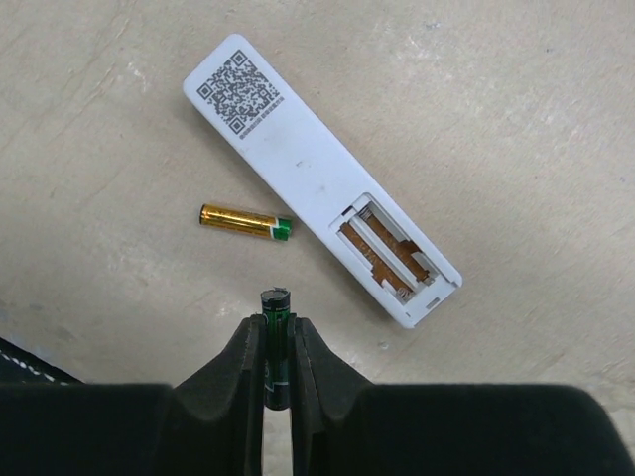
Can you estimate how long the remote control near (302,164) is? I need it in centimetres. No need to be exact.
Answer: ~15 cm
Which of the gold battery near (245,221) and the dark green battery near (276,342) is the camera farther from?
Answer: the gold battery
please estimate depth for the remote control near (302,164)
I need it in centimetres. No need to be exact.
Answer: ~18 cm
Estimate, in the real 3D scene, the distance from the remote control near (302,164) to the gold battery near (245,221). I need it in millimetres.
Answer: ~38 mm
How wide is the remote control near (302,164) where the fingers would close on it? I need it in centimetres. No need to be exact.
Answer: ~4 cm
